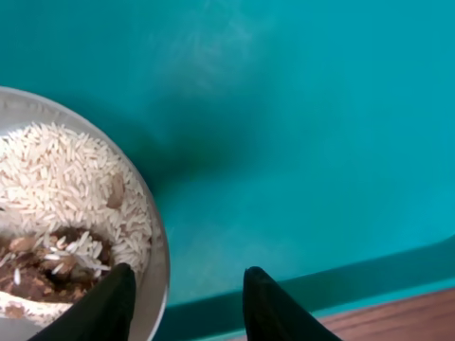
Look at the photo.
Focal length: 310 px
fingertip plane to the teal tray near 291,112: 6.6 centimeters
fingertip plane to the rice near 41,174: 4.9 centimeters
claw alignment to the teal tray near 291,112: 4.6 centimeters to the right / 3.5 centimeters up
